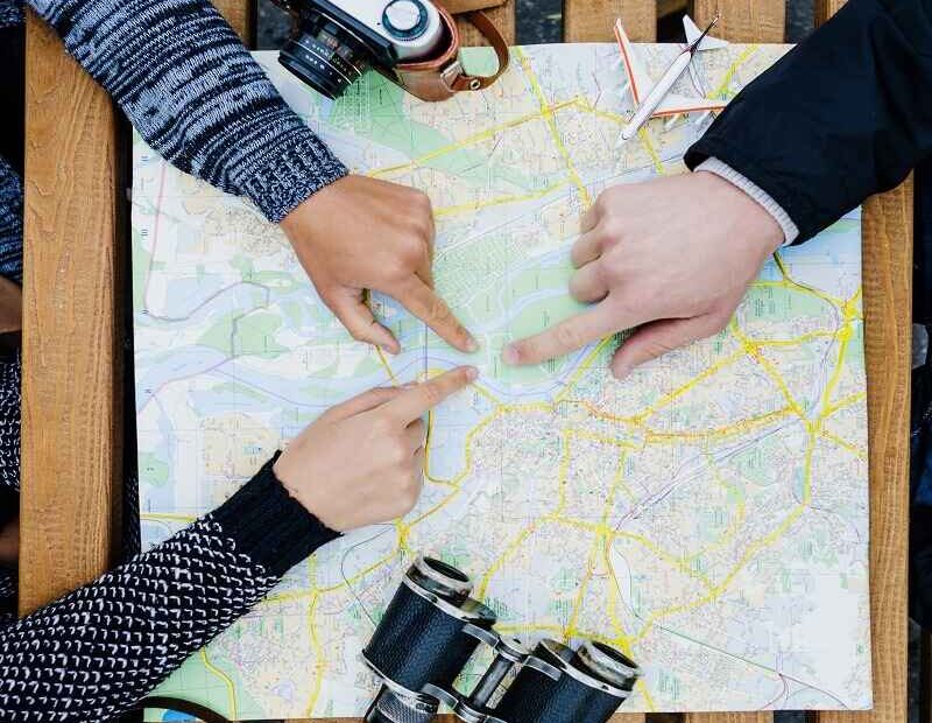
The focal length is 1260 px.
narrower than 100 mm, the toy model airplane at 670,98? Yes
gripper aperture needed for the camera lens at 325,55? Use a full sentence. In reality, the camera lens at 325,55 is 46 mm wide.
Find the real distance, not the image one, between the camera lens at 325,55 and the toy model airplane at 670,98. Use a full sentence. The real-world distance between the camera lens at 325,55 and the toy model airplane at 670,98 is approximately 219 mm.
